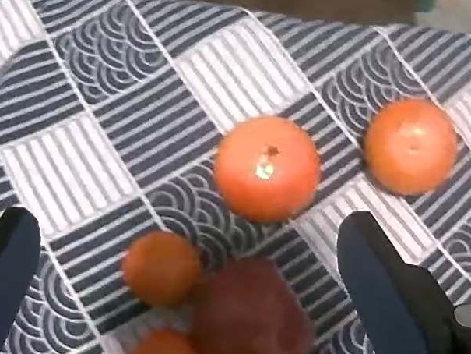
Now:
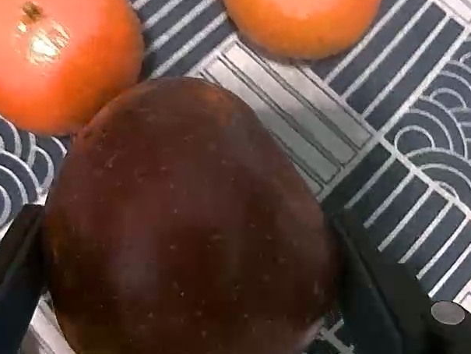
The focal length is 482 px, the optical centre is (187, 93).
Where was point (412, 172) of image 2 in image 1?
[454, 266]
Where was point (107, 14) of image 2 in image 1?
[307, 157]
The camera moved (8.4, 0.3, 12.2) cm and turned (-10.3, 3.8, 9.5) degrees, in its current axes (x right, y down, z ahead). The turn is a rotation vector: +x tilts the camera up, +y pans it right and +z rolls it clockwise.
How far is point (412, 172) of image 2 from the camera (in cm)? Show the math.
In image 1: (454, 266)
Lens distortion: too large to triangulate
Estimated depth ≈ 17.7 cm
